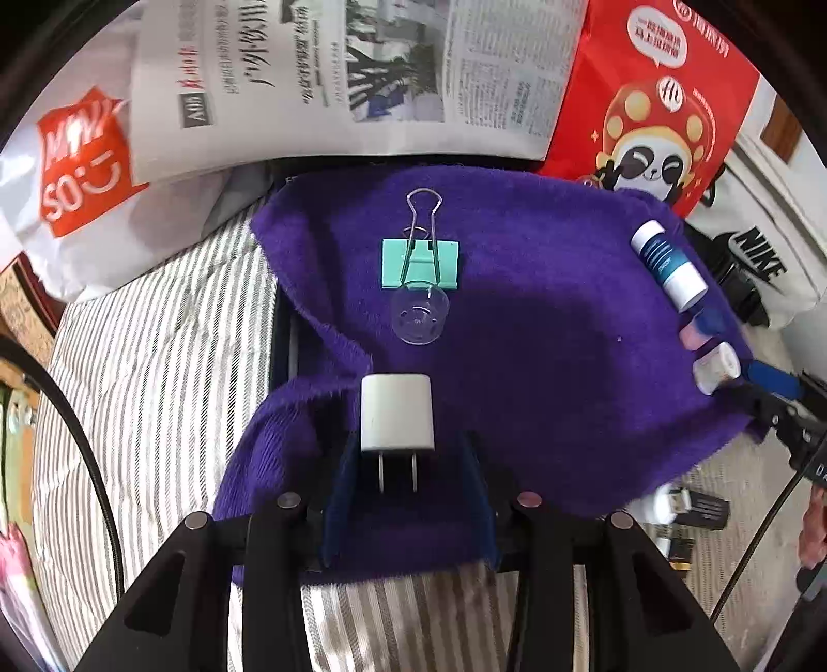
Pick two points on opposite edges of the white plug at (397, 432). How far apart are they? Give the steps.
Real size ≈ 2.6 cm
Edges: (361, 432), (433, 432)
Size in the image = 433 − 361 = 72 px
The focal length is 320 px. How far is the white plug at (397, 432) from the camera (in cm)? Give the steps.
Depth = focal length × real size ÷ size in the image = 320 × 2.6 ÷ 72 = 11.6 cm
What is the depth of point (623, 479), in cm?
12.7
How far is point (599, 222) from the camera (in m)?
0.21
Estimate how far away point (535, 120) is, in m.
0.17
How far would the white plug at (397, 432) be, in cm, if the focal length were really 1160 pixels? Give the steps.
Depth = focal length × real size ÷ size in the image = 1160 × 2.6 ÷ 72 = 41.9 cm
